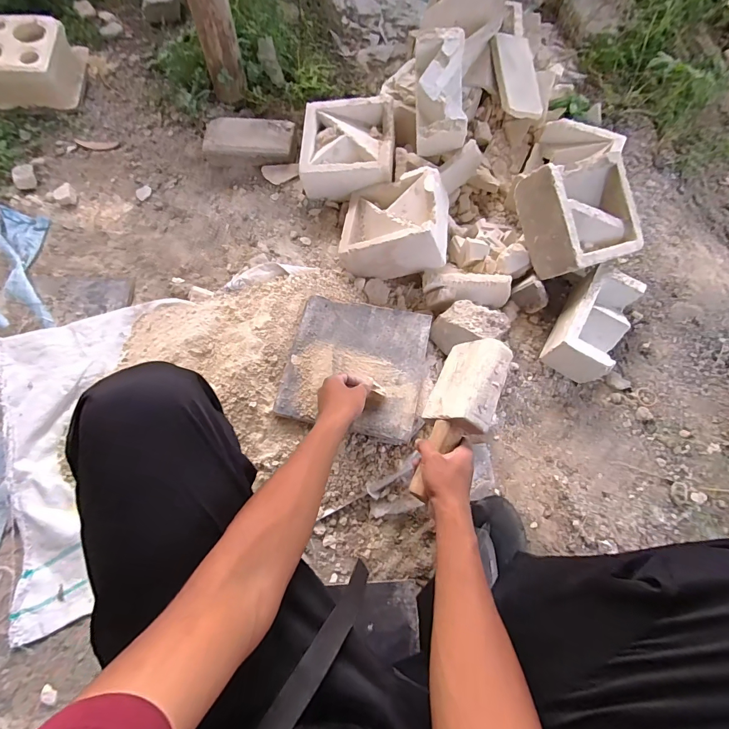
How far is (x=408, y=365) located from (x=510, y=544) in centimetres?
33.5

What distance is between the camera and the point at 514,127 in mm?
953

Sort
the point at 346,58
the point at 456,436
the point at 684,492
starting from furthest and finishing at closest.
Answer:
the point at 346,58
the point at 684,492
the point at 456,436

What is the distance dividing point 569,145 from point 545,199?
0.31 m

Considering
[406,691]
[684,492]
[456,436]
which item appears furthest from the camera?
[684,492]

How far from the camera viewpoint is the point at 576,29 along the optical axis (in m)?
1.09

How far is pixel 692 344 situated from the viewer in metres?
0.79

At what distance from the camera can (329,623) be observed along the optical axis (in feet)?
1.21

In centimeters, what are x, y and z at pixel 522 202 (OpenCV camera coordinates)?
(31.4, -32.2, 76.2)

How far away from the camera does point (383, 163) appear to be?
2.679ft

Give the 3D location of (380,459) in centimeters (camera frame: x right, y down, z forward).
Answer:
(2.8, 17.0, 68.6)

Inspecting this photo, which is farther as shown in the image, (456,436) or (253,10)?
(253,10)

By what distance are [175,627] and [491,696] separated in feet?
0.83

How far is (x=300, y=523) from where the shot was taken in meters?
0.38

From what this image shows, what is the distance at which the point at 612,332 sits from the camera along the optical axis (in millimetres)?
714

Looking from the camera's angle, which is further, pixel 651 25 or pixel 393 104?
pixel 651 25

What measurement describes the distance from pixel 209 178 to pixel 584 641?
1087 mm

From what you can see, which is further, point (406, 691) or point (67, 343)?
point (67, 343)

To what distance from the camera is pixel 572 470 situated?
703 mm

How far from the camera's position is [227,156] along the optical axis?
0.93m

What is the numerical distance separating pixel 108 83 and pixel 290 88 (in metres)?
0.58

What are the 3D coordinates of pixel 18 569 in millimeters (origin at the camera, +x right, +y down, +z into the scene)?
(-564, 333, 627)

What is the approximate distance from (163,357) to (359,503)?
452 millimetres
